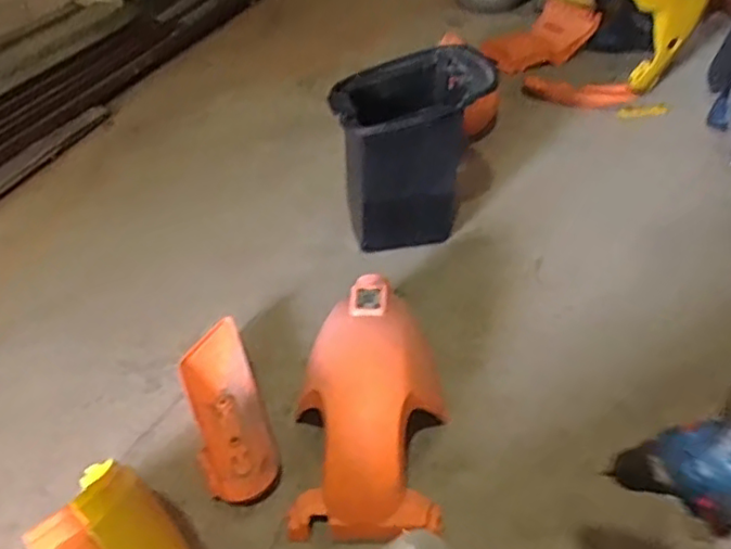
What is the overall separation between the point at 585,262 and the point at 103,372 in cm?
97.5

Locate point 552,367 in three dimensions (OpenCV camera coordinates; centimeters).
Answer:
(34.3, 17.0, 121.9)

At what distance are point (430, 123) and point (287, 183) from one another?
55.0 centimetres

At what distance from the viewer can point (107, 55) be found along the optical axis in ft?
6.603

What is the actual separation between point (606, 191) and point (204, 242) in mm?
940

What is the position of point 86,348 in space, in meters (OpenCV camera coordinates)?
(-0.515, 0.137, 1.228)

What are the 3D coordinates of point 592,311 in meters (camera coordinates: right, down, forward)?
(0.452, 0.074, 1.325)

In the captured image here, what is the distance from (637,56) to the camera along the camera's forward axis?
2204 millimetres

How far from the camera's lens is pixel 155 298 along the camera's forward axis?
135.4 centimetres

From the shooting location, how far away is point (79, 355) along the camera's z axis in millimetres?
1212

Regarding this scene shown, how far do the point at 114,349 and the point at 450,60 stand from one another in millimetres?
836

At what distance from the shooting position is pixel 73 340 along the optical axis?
1.240 m

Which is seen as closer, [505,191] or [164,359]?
[164,359]

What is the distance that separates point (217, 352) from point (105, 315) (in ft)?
1.056

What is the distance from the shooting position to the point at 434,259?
1.356 metres

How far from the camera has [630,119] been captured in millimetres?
1839

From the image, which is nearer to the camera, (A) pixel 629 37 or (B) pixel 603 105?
(B) pixel 603 105

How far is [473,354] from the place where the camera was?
1217 millimetres

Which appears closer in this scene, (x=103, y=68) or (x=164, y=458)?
(x=164, y=458)

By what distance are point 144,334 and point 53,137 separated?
815 millimetres

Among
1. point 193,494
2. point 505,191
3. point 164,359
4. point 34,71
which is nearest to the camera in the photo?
point 193,494

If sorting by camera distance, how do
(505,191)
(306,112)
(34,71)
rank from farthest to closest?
(34,71)
(306,112)
(505,191)

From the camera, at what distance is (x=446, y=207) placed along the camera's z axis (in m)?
1.358
